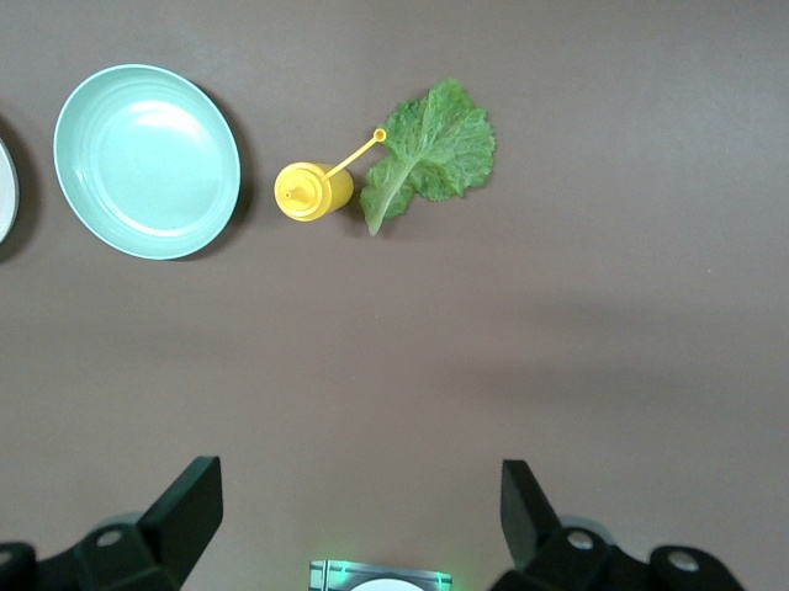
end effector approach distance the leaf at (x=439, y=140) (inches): 13.8
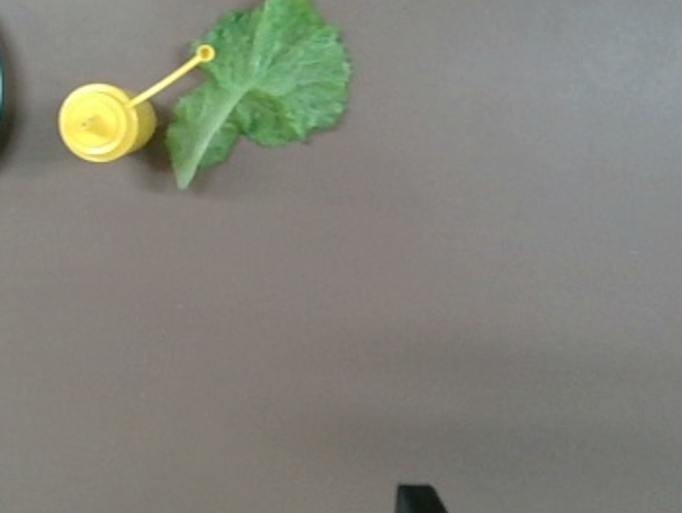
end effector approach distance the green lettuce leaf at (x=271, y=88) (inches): 16.9
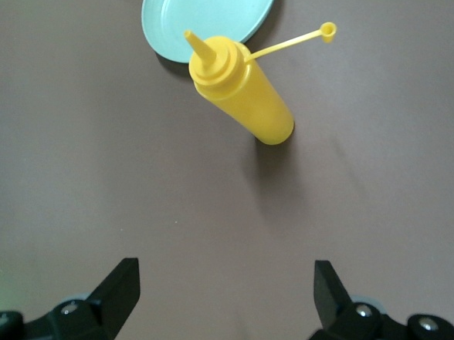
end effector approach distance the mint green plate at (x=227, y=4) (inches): 10.2
